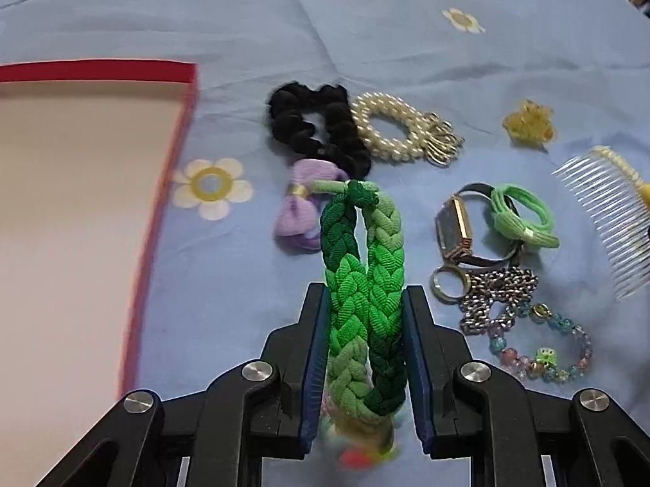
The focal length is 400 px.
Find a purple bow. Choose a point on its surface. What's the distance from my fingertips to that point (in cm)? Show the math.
Where the fingertips would meet: at (363, 299), depth ≈ 13.1 cm
Purple bow: at (298, 215), depth ≈ 20.6 cm
Ahead = object depth - fingertip depth = 20.6 - 13.1 = 7.5 cm
Right of the fingertips ≈ -3.4 cm
Down from the fingertips ≈ -2.5 cm
Straight-line distance = √(ahead² + right² + down²) = √(7.5² + (-3.4)² + (-2.5)²) = 8.6 cm
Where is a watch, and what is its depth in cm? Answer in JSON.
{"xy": [452, 221], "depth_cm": 23.3}
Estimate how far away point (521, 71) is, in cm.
38.4
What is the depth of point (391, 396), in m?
0.107
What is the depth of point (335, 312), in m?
0.119
